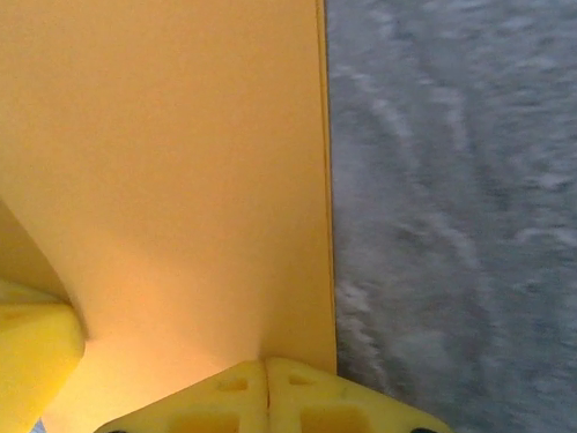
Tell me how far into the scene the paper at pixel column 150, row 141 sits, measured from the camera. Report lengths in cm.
8.3 centimeters.
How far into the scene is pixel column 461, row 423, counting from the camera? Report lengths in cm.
8.0 centimeters.
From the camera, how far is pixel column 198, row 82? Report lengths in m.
0.074 meters.
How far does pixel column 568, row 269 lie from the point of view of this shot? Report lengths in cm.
6.3 centimeters.
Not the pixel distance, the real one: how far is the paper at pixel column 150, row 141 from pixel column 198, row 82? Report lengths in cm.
1.6 centimeters.
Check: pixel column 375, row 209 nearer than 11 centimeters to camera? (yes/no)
Yes.
